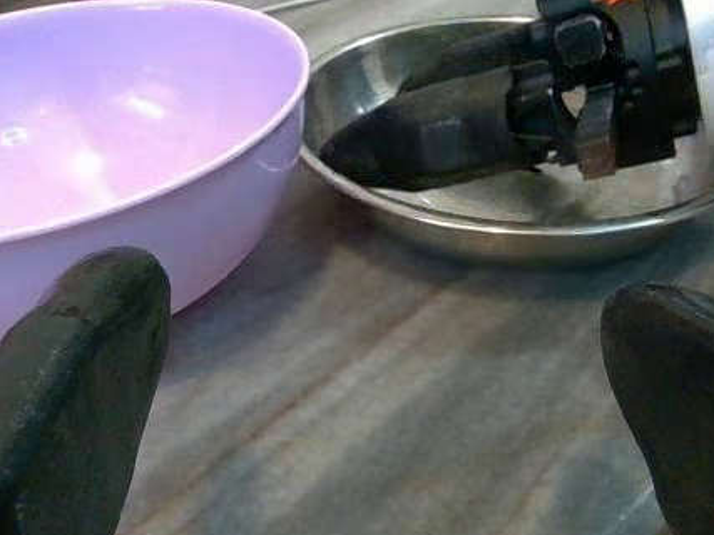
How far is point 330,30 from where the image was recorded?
1.220ft

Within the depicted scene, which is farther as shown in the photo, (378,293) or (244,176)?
(378,293)

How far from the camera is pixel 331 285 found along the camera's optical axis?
0.20m

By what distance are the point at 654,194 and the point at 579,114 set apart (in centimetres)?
6.4

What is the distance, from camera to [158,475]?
153 mm

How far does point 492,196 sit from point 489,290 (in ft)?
0.15

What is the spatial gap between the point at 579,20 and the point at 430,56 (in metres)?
0.10

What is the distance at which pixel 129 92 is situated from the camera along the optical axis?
0.23 metres

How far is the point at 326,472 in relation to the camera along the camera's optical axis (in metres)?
0.15

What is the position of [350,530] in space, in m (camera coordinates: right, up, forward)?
(-0.001, -0.054, 0.141)

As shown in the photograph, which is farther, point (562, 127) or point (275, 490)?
point (562, 127)

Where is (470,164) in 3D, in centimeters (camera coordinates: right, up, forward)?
(3.3, 3.0, 19.5)

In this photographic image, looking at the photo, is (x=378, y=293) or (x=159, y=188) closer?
(x=159, y=188)

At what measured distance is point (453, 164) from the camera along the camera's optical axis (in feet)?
0.64

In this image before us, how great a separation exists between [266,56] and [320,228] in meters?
0.06

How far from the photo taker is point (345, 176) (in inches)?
8.49

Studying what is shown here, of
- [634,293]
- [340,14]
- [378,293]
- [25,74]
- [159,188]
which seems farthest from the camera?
[340,14]

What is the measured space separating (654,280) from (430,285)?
6.4 centimetres

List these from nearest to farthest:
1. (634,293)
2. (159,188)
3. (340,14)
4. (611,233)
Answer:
(634,293)
(159,188)
(611,233)
(340,14)

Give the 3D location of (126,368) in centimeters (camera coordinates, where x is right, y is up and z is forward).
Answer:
(-2.8, -1.2, 8.1)

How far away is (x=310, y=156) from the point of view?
0.20m

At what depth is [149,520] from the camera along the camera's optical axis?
0.14 m
